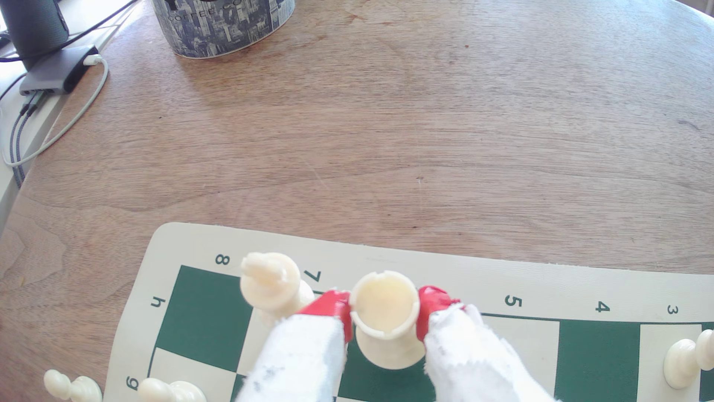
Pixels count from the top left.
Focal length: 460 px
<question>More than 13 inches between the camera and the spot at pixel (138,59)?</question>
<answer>No.</answer>
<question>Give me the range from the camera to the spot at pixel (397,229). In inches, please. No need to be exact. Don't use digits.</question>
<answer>Seven inches.</answer>
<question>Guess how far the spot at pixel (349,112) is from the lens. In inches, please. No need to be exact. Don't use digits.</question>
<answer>Eight inches.</answer>
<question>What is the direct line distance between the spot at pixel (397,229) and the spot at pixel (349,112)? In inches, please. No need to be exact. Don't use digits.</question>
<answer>Three inches.</answer>
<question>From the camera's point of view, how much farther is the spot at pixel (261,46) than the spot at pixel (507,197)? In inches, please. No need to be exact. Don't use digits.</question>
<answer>Three inches.</answer>
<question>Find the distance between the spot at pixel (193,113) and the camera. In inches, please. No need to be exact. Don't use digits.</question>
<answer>Nine inches.</answer>
